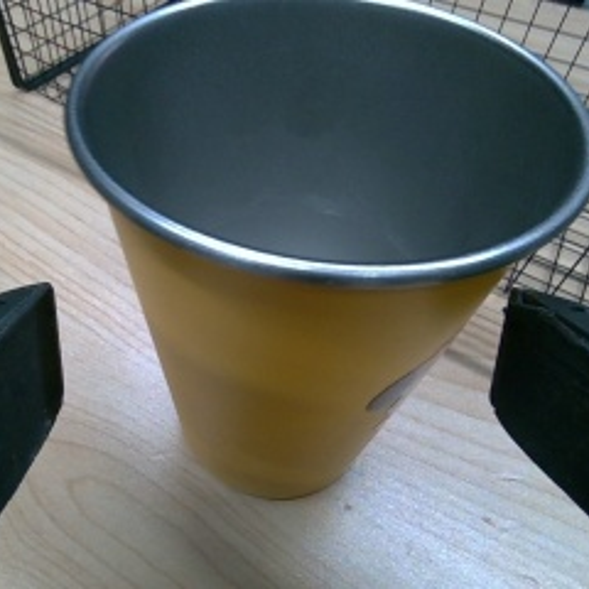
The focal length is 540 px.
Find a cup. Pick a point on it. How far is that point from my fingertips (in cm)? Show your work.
Where the fingertips would meet: pixel (274, 325), depth ≈ 11.2 cm
Cup: pixel (334, 150), depth ≈ 13.6 cm
Ahead = object depth - fingertip depth = 13.6 - 11.2 = 2.4 cm
Right of the fingertips ≈ 1.7 cm
Down from the fingertips ≈ -4.3 cm
Distance = √(ahead² + right² + down²) = √(2.4² + 1.7² + (-4.3)²) = 5.2 cm
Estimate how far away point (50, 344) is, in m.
0.087
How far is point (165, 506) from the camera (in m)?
0.155
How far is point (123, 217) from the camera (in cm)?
6.6
